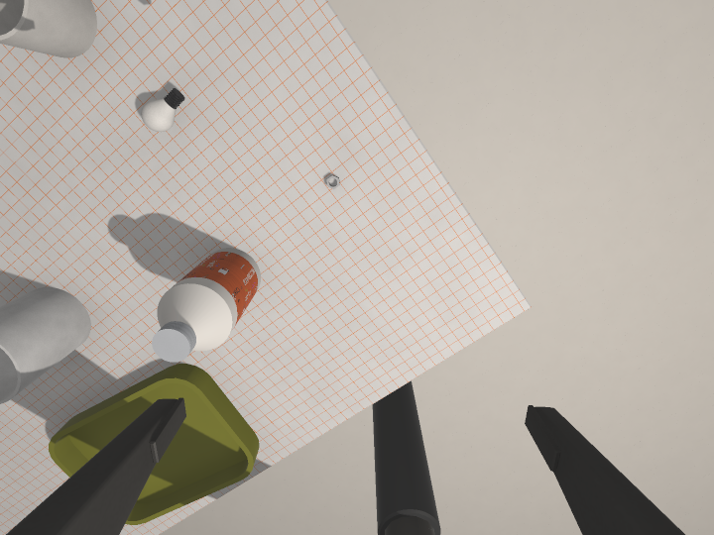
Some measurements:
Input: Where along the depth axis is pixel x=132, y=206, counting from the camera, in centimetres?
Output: Around 44.1cm.
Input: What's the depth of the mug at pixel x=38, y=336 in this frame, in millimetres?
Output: I'd estimate 413mm.
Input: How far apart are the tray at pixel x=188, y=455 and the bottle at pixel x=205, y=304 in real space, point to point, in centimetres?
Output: Roughly 32.0cm in a straight line.
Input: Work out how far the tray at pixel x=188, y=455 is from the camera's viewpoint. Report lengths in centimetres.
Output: It's roughly 55.1cm from the lens.
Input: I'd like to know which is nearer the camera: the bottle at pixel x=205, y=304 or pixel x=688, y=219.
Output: The bottle at pixel x=205, y=304.
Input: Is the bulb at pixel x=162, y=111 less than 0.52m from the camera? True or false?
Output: True
